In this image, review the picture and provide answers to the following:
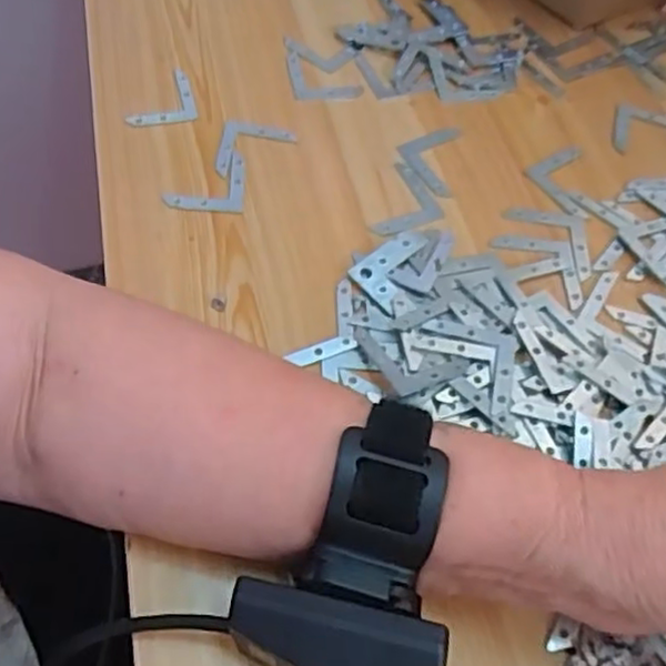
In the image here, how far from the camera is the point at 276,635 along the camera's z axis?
0.242m

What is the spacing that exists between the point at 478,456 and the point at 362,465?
3.8cm

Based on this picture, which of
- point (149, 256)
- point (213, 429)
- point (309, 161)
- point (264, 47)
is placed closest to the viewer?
point (213, 429)

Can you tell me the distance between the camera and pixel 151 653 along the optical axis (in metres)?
0.270

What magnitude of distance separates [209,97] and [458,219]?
163 millimetres

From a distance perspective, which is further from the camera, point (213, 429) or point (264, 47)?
point (264, 47)

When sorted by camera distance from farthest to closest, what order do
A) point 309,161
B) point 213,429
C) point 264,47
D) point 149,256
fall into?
point 264,47, point 309,161, point 149,256, point 213,429

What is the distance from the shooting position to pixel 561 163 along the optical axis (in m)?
0.436

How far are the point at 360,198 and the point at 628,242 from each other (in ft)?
0.485

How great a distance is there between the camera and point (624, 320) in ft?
1.252

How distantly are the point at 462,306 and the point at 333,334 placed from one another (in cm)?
6.7

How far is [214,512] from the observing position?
25.1 centimetres

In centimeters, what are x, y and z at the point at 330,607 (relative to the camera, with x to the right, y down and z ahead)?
(-0.2, 8.7, 24.2)

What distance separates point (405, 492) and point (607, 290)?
203mm

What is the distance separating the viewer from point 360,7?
488 mm

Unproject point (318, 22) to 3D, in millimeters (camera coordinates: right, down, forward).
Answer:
(-10, -210, 469)

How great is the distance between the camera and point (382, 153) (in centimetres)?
41.4

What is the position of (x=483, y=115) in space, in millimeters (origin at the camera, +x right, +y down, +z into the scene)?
(92, -135, 448)

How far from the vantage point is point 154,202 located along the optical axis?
0.368 m

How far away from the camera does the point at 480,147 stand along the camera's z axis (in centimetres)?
43.0

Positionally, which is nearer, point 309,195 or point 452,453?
point 452,453

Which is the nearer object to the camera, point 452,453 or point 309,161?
point 452,453

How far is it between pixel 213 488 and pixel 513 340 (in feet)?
0.570
